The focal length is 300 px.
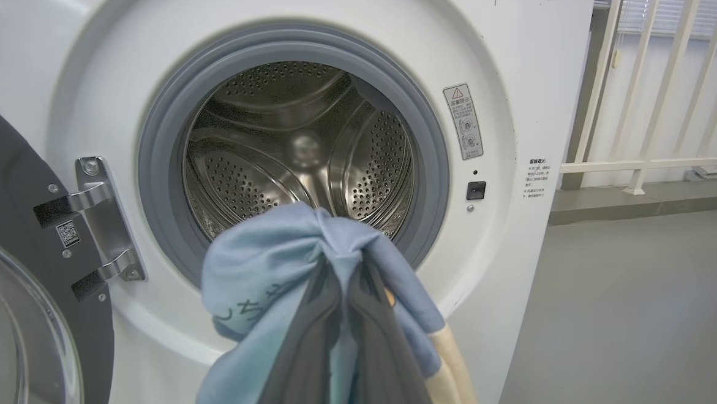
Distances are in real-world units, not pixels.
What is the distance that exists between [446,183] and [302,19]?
0.222 meters

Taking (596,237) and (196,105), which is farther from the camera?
(596,237)

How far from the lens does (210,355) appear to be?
36.5 centimetres

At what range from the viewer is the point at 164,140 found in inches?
10.95

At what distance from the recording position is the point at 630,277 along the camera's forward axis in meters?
0.924

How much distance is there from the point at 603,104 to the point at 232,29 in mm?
1575

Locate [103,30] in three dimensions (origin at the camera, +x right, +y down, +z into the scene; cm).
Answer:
(-20.7, -14.0, 23.1)

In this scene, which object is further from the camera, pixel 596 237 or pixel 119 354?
pixel 596 237

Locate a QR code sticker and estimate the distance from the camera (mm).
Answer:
[68, 233], 241 mm

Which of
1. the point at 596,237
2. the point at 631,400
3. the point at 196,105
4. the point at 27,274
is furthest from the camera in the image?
the point at 596,237

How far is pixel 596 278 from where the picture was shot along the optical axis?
919 millimetres

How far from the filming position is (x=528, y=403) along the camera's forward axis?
0.574 metres

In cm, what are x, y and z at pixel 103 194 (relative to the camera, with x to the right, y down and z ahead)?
(-24.4, -0.8, 27.9)

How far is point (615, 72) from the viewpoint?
4.070 feet

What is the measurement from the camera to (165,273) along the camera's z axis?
329 mm

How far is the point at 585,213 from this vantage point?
1294 mm

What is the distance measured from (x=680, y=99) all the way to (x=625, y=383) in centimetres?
140.5

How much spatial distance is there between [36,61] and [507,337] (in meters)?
0.607
